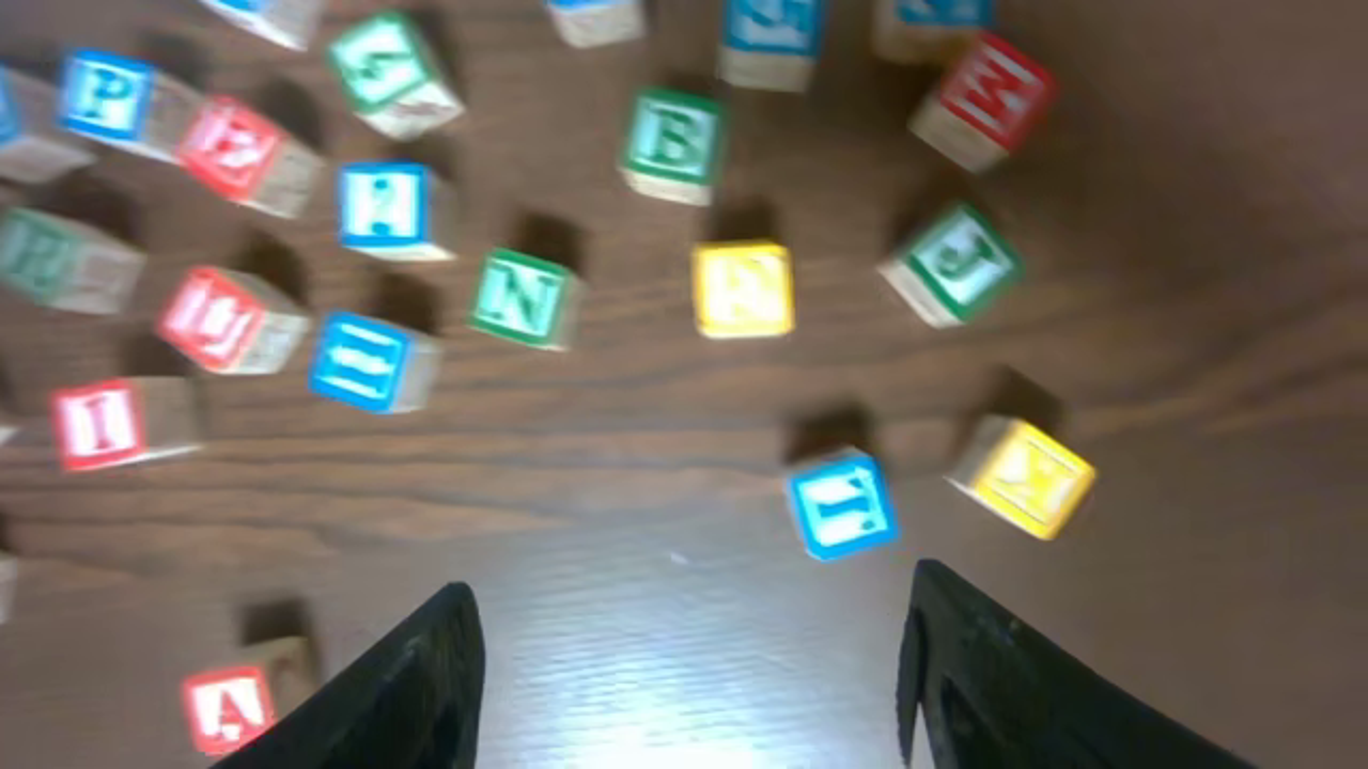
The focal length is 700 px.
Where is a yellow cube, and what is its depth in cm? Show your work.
Position in the image: (742, 276)
Edges: (694, 292), (791, 287)
Apparent span = sqrt((791 - 694)**2 + (292 - 287)**2) = 97 px
Actual span ~ 3.3 cm
Distance = focal length * actual span / apparent span = 700 * 3.3 / 97 = 23.8 cm
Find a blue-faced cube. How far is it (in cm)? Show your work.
Position in the image: (838, 492)
Edges: (826, 459), (856, 550)
Apparent span = sqrt((856 - 826)**2 + (550 - 459)**2) = 96 px
Actual span ~ 3.3 cm
Distance = focal length * actual span / apparent span = 700 * 3.3 / 96 = 24.1 cm
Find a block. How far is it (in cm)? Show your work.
Position in the image: (986, 105)
Edges: (947, 77), (1024, 135)
Apparent span = sqrt((1024 - 947)**2 + (135 - 77)**2) = 96 px
Actual span ~ 3.3 cm
Distance = focal length * actual span / apparent span = 700 * 3.3 / 96 = 24.1 cm
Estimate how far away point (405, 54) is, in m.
0.25
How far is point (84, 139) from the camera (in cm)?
28.2
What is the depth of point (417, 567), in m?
0.28
